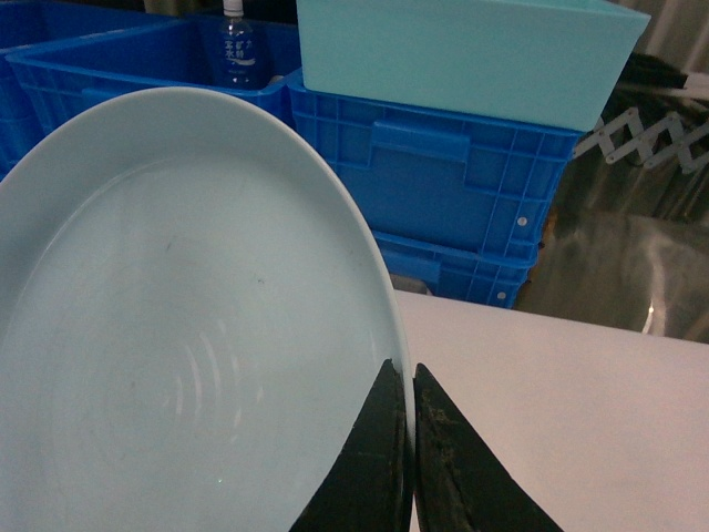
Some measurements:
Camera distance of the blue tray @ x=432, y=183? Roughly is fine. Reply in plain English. In camera coordinates, the blue tray @ x=432, y=183 has a depth of 20 in.
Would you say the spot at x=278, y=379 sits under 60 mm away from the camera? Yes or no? no
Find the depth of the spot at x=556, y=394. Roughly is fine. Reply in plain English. The spot at x=556, y=394 has a depth from the camera of 17 in.
